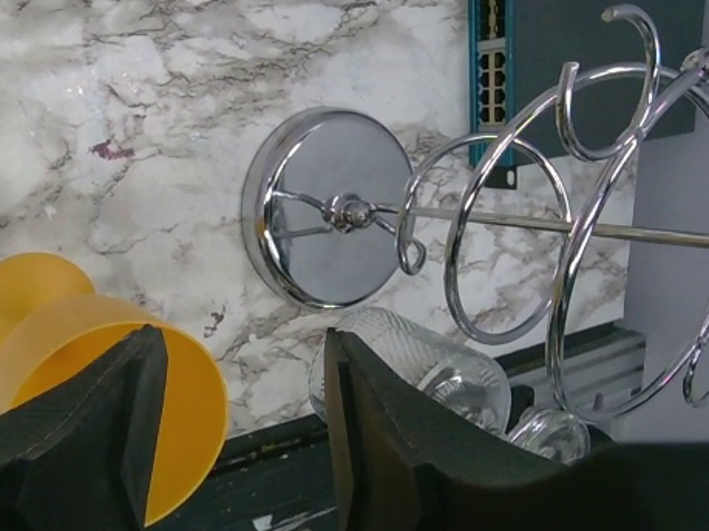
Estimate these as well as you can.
[request] If air were blown at the yellow cup at 37,323 from the outside inward toward the photo's middle, which way would the yellow cup at 37,323 be pushed, right or left?
[reply] right
[request] Going to the yellow cup at 37,323 and then back again, does the gripper move leftward first, in the camera's view?
[reply] yes
